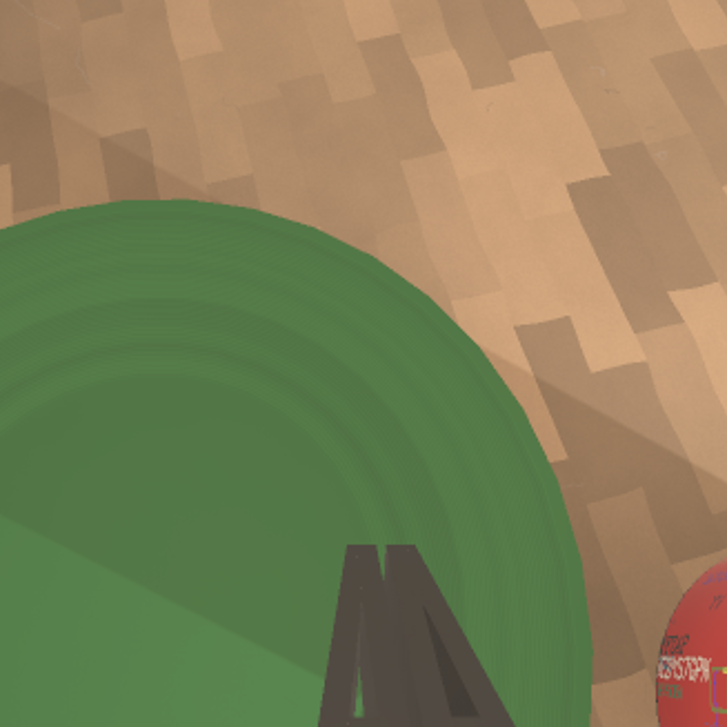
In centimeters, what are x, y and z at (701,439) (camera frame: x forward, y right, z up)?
(20.3, 8.2, -1.8)

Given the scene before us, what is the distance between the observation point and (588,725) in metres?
0.16

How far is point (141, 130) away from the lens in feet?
0.76

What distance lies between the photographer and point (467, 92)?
23.7 cm

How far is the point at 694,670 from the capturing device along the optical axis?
0.16 metres

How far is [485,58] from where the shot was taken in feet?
0.79

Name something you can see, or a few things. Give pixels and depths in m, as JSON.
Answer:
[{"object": "plate", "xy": [94, 576], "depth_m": 0.184}]

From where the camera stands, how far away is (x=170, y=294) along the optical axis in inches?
7.84

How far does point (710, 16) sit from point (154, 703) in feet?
0.82

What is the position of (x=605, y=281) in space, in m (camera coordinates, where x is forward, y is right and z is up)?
(0.217, 0.065, 0.023)

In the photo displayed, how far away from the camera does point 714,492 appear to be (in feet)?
0.65

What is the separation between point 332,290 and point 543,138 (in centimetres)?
8.6

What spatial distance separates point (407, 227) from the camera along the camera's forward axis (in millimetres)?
221
